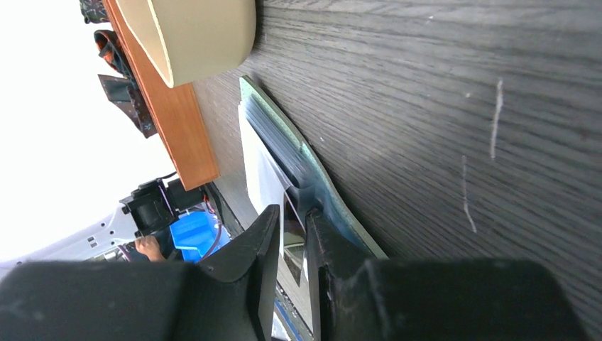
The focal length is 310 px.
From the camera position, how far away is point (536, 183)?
5.9cm

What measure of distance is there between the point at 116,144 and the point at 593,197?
0.89m

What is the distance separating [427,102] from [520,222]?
0.03m

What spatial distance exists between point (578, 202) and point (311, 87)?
0.289 feet

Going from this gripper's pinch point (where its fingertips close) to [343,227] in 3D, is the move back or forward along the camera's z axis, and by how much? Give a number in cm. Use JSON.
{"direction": "back", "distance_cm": 2.4}

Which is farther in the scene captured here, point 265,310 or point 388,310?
point 265,310

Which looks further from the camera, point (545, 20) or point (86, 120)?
point (86, 120)

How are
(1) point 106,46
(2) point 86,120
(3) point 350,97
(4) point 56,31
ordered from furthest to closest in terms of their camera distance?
(2) point 86,120 > (4) point 56,31 > (1) point 106,46 > (3) point 350,97

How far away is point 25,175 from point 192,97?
2.145ft

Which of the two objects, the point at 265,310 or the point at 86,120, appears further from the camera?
the point at 86,120

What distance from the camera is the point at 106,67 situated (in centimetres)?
68.1

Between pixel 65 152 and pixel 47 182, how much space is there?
0.09 meters

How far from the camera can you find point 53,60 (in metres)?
0.64

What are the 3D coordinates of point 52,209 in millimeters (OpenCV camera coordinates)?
(-633, 92, 784)

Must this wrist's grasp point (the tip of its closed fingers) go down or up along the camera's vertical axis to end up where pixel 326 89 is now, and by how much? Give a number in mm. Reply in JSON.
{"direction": "up", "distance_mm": 49}

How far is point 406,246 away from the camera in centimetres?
10.5

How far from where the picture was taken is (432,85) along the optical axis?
7.1 centimetres

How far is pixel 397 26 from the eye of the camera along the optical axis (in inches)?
2.88

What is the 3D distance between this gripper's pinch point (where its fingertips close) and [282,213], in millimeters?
9

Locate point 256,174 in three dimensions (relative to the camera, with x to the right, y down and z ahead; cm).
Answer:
(-2.4, 0.0, 18.5)

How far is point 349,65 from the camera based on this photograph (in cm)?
9.4

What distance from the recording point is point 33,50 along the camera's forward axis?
24.35 inches

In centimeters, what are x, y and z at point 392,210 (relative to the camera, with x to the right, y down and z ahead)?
(3.2, 1.2, 10.4)

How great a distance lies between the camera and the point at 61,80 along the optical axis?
66.1 cm

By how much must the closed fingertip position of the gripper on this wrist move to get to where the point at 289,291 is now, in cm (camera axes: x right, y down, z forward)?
(-0.4, 10.0, 15.8)

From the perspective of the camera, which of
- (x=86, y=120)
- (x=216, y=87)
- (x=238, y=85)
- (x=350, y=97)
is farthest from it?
(x=86, y=120)

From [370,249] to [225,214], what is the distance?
44.7cm
